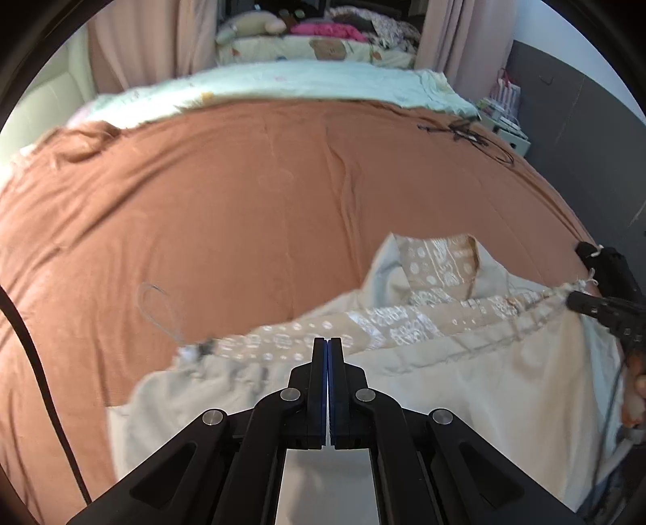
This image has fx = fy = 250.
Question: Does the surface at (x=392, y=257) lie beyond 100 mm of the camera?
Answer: yes

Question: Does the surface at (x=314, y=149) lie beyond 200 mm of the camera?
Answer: yes

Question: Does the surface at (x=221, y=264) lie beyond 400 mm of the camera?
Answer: no

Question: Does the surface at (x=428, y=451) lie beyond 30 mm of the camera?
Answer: yes

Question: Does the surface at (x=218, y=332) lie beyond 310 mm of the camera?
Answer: no

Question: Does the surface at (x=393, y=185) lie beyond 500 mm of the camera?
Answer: no

